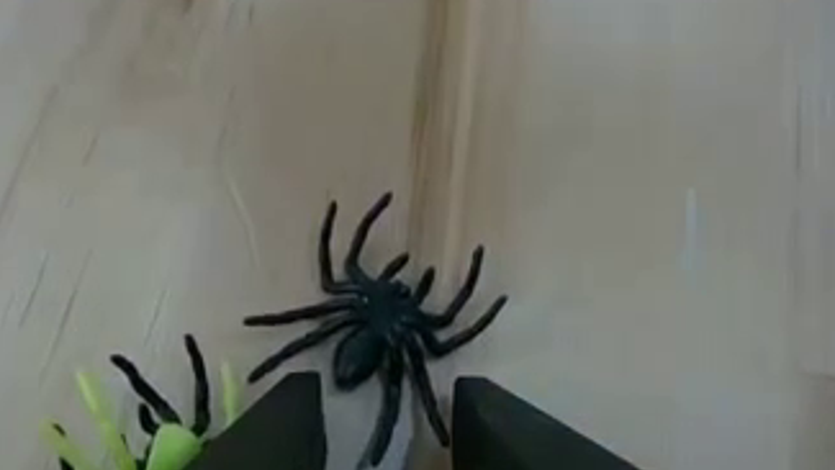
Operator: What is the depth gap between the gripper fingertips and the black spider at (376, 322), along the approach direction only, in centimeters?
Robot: 0.8 cm along the approach axis.
